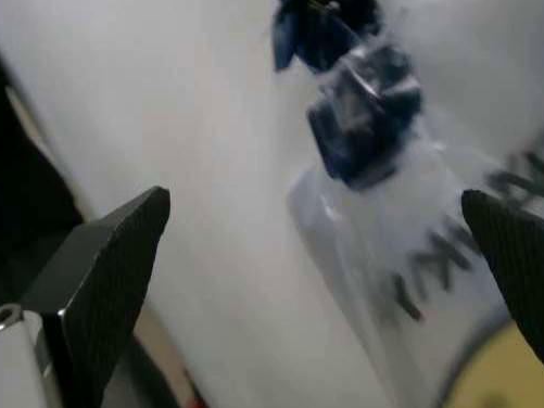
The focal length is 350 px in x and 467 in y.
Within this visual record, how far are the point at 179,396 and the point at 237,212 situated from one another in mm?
582

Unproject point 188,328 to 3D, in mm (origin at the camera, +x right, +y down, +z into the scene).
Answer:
(-167, 185, 708)

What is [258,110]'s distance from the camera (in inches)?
12.05

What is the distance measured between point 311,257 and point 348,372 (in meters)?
0.113

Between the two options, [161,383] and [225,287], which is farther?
[161,383]

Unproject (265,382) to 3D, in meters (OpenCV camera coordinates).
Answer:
(-0.010, 0.205, 0.545)

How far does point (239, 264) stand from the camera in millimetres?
449

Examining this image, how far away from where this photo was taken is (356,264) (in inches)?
11.51

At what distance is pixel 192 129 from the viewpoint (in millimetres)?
394

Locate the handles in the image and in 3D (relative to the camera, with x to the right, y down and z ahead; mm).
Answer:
[342, 59], at (38, -59, 188)

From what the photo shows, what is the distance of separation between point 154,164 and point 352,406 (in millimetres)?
349

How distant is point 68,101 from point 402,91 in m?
0.633

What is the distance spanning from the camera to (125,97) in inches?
18.55

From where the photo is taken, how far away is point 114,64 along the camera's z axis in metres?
0.455

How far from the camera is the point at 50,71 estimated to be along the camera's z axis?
2.058 ft

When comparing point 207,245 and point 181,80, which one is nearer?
point 181,80

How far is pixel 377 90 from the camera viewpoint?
180 mm

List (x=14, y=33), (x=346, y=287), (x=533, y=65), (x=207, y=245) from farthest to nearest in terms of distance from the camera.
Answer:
(x=14, y=33)
(x=207, y=245)
(x=346, y=287)
(x=533, y=65)
